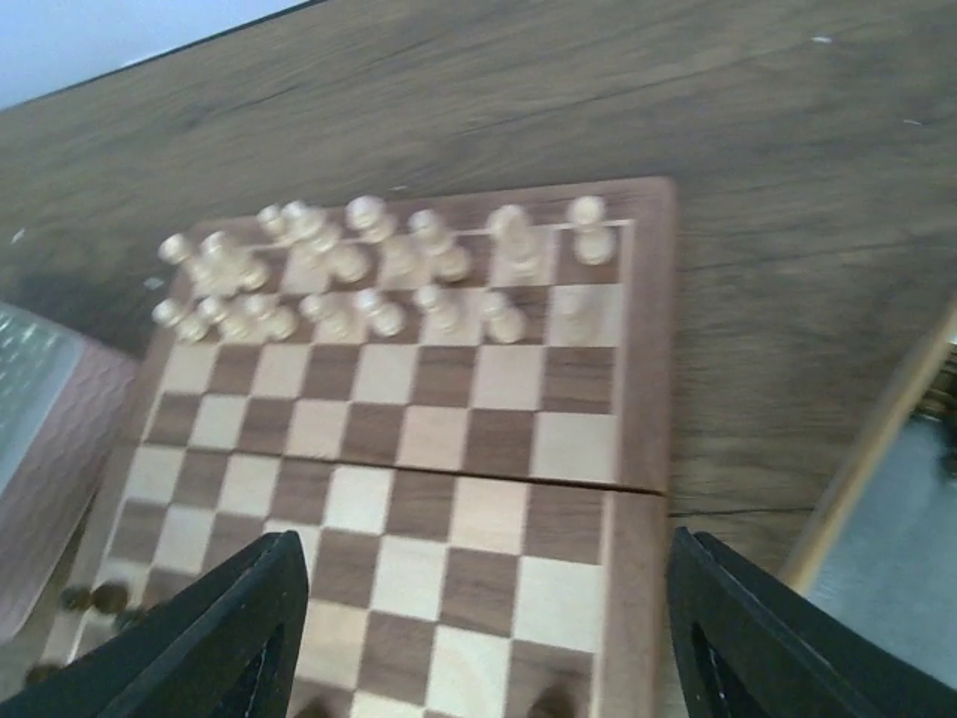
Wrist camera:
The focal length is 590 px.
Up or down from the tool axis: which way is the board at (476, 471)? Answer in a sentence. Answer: For pointing at the board at (476, 471), the required vertical shift in the gripper's frame is down.
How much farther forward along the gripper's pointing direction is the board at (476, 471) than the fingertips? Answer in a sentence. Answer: Along the gripper's pointing direction, the board at (476, 471) lies ahead of the fingertips by 5.1 inches.
